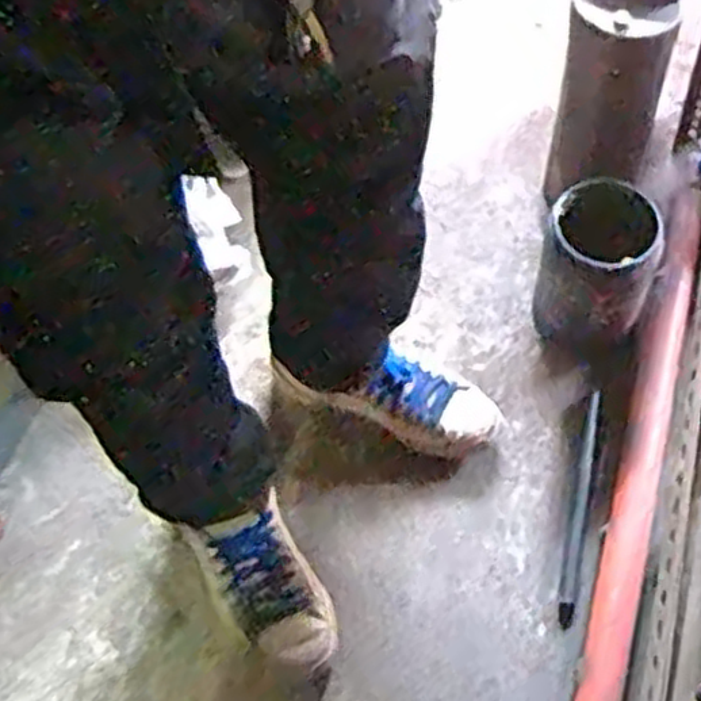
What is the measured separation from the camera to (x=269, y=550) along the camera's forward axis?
102.5cm

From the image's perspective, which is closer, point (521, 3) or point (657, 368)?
point (657, 368)

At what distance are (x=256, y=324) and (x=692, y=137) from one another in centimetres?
68.6

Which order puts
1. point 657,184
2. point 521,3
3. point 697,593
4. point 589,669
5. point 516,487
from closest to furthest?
1. point 697,593
2. point 589,669
3. point 516,487
4. point 657,184
5. point 521,3

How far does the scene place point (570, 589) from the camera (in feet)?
3.340

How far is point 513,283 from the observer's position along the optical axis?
1.246 meters

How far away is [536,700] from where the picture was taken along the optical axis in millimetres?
987

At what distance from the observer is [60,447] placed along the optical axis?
1.155m

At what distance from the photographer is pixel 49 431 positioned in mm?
1159

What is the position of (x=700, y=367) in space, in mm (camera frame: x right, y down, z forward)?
(226, 11, 569)

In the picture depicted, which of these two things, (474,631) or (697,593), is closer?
(697,593)

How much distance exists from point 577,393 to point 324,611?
41.2 centimetres

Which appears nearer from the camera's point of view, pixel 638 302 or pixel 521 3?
pixel 638 302

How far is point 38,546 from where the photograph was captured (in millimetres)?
1098

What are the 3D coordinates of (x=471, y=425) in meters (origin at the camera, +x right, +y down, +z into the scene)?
(0.148, 0.091, 1.096)

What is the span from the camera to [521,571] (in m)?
1.052

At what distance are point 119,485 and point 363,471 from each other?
0.289 metres

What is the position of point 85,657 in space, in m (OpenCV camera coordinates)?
(-0.281, 0.336, 1.055)

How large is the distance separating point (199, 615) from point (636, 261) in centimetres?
65.6

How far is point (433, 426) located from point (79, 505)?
42.3 centimetres

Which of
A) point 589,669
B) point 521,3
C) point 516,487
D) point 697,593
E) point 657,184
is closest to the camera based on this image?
point 697,593

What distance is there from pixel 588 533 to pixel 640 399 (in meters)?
0.186

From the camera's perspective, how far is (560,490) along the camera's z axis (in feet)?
3.561
